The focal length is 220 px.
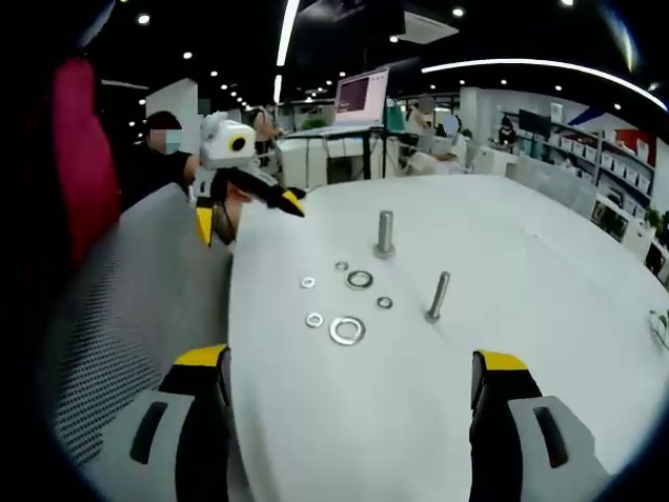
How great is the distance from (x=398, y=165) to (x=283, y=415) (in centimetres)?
252.1

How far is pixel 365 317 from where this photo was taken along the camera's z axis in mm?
227

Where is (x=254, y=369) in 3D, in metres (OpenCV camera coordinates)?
(-0.075, 0.109, 0.177)

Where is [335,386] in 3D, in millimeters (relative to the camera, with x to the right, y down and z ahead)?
(0, 113, 162)

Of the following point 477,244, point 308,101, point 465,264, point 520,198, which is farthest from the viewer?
point 308,101

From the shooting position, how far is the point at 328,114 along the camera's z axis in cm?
420.9

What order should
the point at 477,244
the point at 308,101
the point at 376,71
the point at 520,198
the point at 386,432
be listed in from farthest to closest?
the point at 308,101 > the point at 376,71 > the point at 520,198 > the point at 477,244 > the point at 386,432

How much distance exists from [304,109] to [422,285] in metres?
5.161

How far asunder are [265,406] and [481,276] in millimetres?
304

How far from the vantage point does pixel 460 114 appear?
3710 millimetres

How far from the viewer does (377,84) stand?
0.651 meters

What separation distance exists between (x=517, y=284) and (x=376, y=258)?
219 millimetres

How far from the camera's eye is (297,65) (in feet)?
12.158

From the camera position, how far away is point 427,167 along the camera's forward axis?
1.866 meters

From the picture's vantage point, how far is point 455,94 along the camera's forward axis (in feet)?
11.859

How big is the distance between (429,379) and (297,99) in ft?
18.057

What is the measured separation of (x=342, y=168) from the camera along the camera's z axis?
219.8cm

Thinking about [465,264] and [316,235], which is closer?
[465,264]

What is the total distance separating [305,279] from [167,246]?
0.179 m

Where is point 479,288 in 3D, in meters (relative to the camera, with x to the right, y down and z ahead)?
(0.187, 0.049, 0.243)

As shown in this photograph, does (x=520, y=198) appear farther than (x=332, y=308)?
Yes

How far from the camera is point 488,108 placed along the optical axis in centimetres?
305.2

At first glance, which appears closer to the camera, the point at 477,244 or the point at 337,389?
the point at 337,389
